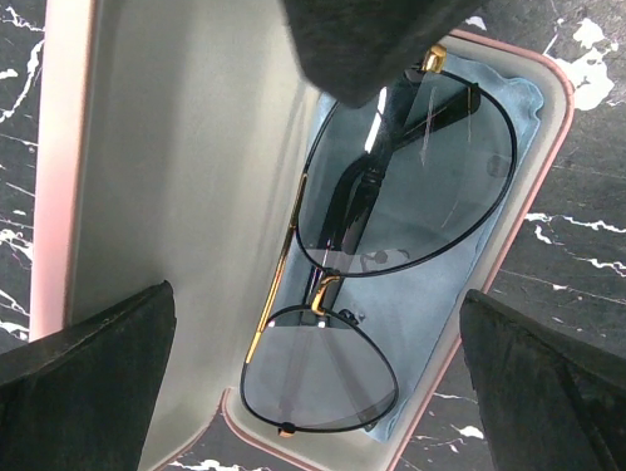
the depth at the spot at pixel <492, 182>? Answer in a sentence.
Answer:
The spot at pixel <492, 182> lies at roughly 15.4cm from the camera.
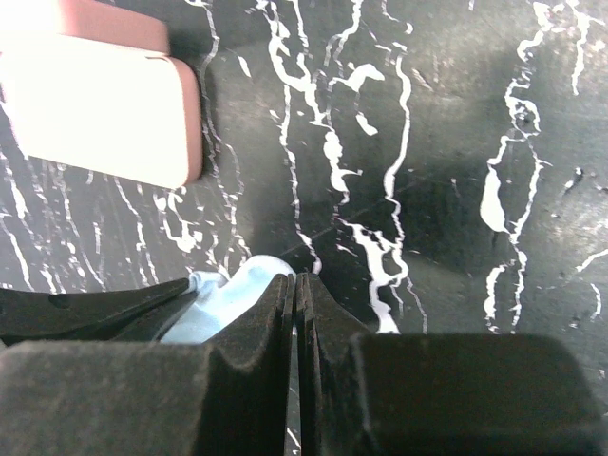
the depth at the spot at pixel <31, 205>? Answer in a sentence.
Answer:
The spot at pixel <31, 205> lies at roughly 31.9cm from the camera.
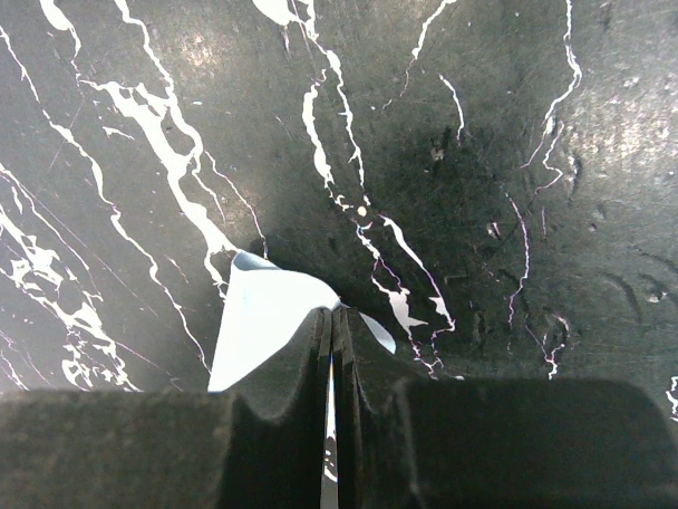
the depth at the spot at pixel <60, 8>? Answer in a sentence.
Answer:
The spot at pixel <60, 8> lies at roughly 12.8cm from the camera.
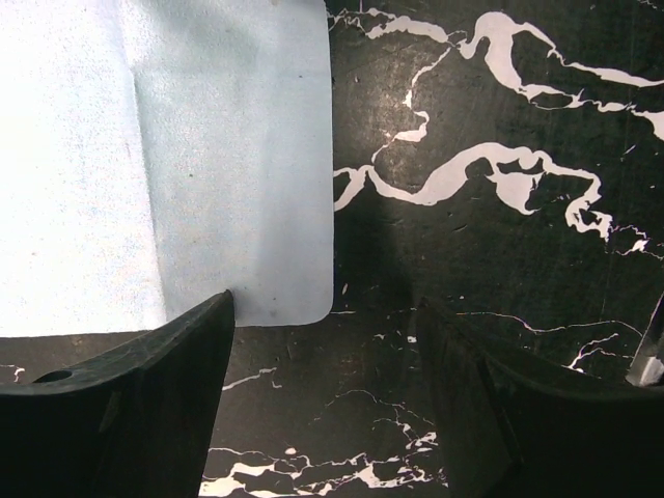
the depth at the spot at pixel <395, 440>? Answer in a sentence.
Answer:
The spot at pixel <395, 440> lies at roughly 18.0cm from the camera.
